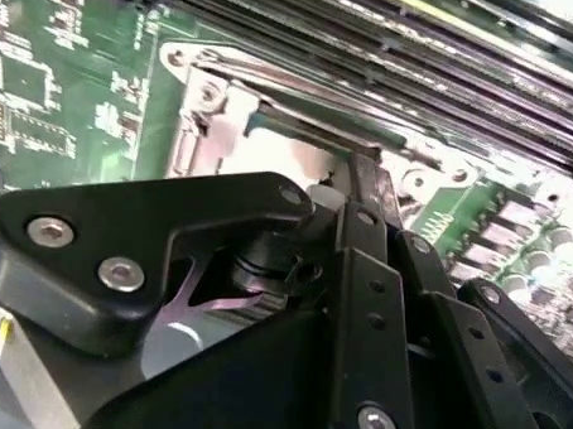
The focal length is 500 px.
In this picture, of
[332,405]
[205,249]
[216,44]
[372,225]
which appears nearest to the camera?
[332,405]

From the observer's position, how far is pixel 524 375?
0.326 ft

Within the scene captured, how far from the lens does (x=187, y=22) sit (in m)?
0.142

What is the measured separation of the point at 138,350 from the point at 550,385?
0.254ft

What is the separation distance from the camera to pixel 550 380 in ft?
0.310

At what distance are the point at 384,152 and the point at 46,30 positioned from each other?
0.352 ft

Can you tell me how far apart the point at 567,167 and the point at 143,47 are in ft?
0.430

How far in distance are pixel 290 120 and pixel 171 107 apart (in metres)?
0.039

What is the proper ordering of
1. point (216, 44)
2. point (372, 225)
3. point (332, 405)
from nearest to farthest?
point (332, 405) → point (372, 225) → point (216, 44)

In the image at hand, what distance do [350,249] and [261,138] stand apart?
6.6cm

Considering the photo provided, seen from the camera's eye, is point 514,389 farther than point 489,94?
No

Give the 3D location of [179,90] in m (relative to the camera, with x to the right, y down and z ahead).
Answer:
(-0.033, -0.038, 0.156)

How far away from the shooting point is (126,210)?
0.086 metres

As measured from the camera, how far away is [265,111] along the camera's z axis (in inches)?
5.94

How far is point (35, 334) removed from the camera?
7.2 cm

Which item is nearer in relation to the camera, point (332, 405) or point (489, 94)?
point (332, 405)

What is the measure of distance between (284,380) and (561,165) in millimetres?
117

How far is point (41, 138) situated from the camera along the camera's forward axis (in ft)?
0.587

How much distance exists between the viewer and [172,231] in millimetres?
87

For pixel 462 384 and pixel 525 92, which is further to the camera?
pixel 525 92

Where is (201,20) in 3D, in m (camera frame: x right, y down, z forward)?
(-0.023, -0.053, 0.140)

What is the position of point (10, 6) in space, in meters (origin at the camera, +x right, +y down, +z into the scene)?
(-0.079, -0.060, 0.149)

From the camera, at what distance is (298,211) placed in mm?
112
